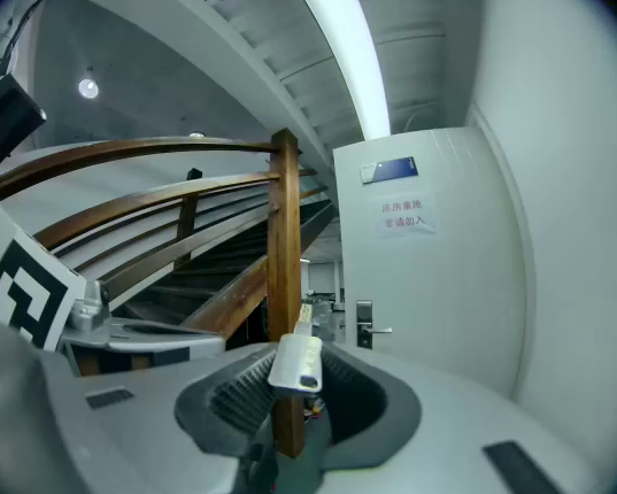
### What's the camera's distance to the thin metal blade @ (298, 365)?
85 millimeters

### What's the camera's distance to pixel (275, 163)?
1100 millimeters

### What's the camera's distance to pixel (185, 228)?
1675 millimeters

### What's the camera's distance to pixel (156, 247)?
1427 millimeters

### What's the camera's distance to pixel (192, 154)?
1856 millimeters

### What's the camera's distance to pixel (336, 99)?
1105 millimeters

